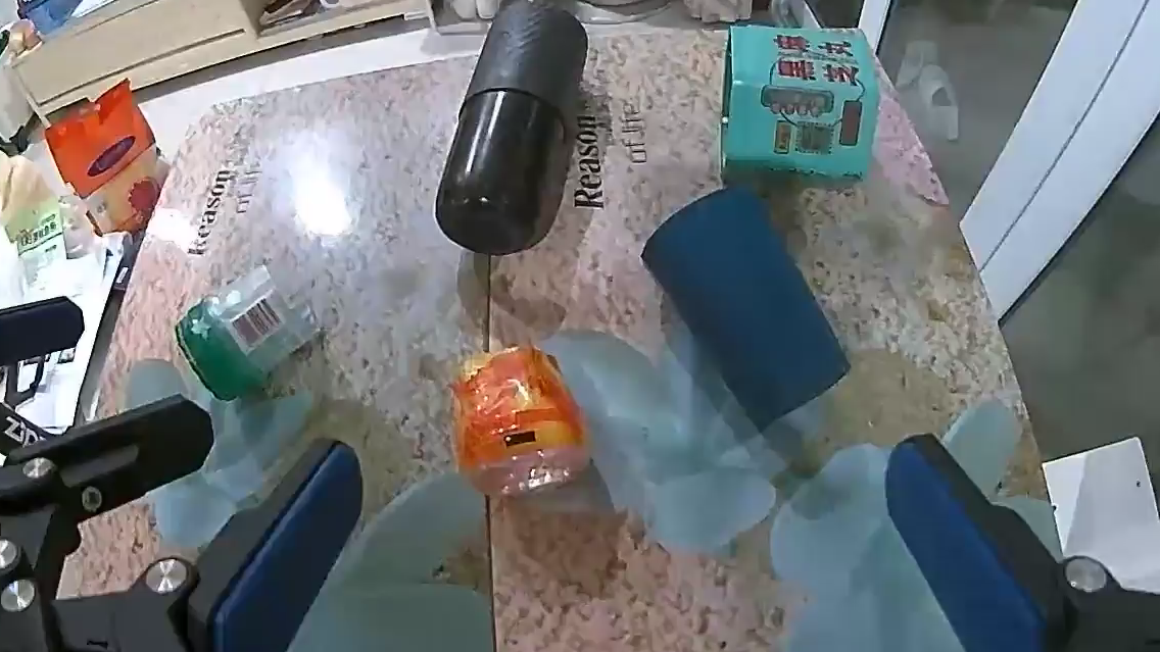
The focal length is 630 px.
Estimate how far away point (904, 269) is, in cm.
39.1
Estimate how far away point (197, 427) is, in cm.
11.6
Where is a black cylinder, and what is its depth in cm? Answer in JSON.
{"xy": [517, 121], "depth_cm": 37.7}
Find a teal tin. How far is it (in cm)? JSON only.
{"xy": [801, 90], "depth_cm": 34.9}
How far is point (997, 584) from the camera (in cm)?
6.9
